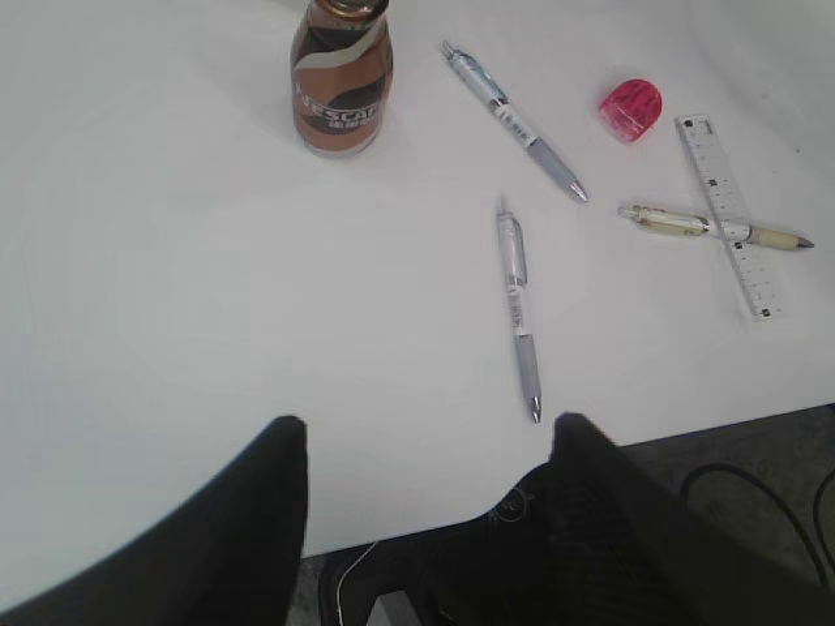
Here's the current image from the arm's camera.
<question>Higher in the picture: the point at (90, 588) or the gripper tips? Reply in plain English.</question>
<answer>In the picture, the gripper tips appear higher than the point at (90, 588).</answer>
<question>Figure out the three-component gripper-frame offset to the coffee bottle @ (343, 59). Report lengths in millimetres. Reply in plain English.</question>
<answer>42 mm to the left, 66 mm up and 241 mm forward, relative to the hand.</answer>
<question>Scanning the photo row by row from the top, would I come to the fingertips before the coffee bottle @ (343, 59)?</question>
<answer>No.</answer>
